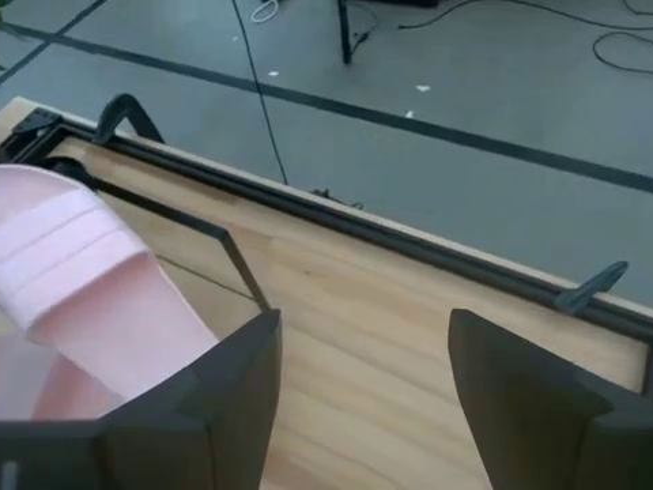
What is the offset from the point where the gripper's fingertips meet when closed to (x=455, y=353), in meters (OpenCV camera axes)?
(0.019, 0.006, -0.007)

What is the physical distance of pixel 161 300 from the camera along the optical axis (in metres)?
0.336

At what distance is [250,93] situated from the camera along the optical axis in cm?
208.8

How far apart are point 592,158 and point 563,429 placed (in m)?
1.862

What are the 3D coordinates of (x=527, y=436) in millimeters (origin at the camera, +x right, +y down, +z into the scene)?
(34, 32, 73)

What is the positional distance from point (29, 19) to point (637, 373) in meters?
3.569

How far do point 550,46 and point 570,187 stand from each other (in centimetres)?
82.3

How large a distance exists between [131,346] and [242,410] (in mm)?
291

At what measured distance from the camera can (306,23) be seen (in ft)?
7.681

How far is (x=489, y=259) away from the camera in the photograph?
0.499 metres

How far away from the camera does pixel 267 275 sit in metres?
0.535

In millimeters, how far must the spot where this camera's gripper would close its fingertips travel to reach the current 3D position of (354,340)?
379

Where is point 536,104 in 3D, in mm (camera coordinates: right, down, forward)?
(869, -582, 1808)

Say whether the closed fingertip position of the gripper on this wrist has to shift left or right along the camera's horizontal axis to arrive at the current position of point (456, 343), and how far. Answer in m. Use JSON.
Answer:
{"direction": "right", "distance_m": 0.019}

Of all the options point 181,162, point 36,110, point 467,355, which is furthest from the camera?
point 36,110

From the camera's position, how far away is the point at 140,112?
715 millimetres

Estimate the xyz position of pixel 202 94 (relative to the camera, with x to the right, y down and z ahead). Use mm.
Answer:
(-601, -727, 2130)

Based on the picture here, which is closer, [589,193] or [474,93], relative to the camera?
[589,193]

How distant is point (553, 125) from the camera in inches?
68.23

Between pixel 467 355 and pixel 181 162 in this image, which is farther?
pixel 181 162

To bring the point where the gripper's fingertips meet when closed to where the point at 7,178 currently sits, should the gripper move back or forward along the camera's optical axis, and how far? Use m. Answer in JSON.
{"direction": "forward", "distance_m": 0.207}

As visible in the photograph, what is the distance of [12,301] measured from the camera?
0.289 metres

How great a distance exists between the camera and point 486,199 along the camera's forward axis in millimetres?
1584

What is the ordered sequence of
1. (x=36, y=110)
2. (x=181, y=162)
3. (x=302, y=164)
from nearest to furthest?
(x=181, y=162)
(x=36, y=110)
(x=302, y=164)

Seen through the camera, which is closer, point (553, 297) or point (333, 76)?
point (553, 297)

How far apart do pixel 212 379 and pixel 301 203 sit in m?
0.512
